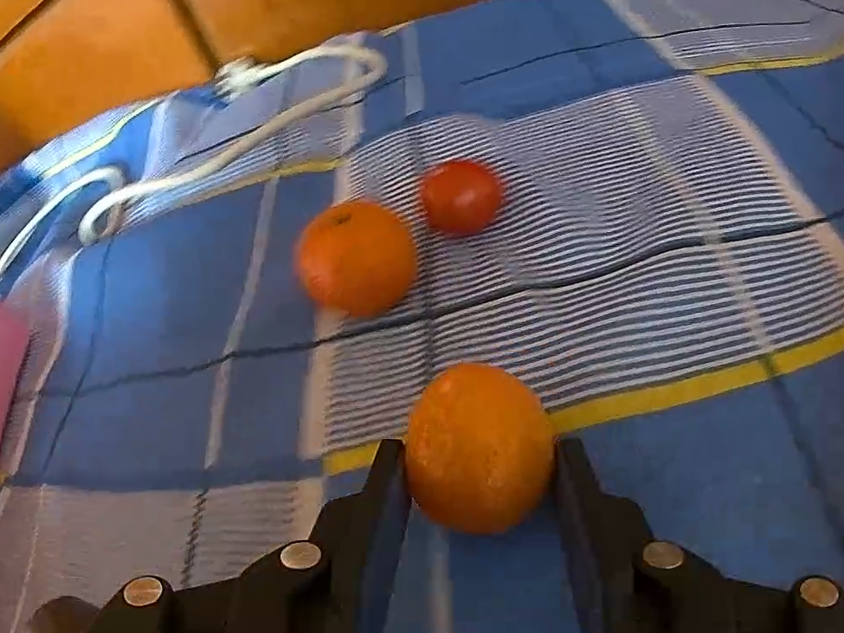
If they were matching objects, which would take up fewer pixels in this wrist-camera shot, the round orange fruit located at (479,448) or the plug?
the plug
If someone at the camera is told to take the leftmost of the two, which do they pick, the plug or the small red tomato located at (461,197)?
the plug
If a pan meant to centre the plug went the wrong way, which edge of the view would the plug drift toward, left or right?
left
